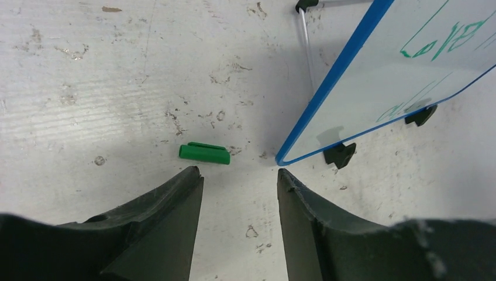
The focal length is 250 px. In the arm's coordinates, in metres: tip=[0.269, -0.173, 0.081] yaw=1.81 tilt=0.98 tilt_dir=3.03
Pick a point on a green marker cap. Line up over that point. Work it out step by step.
Green marker cap: pixel (199, 151)
Where the gripper would land: (201, 164)
Offset right in the image ≈ -0.004 m
Offset up in the image ≈ 0.011 m
Image right, in the arm's axes = (cos(yaw), sin(yaw)) = (cos(1.81), sin(1.81)) = (-0.237, 0.972)
Image up, in the arm's axes = (-sin(yaw), cos(yaw)) = (-0.972, -0.237)
Move = offset right × image right + offset up × image up = -0.004 × (-0.237, 0.972) + 0.011 × (-0.972, -0.237) = (-0.010, -0.006) m
Target = tip + move = (0.269, -0.173) + (-0.010, -0.006) = (0.259, -0.179) m
Distance to move = √((-0.010)² + (-0.006)²) = 0.012 m
Lined up already (within 0.02 m)? 0.012 < 0.02, so yes
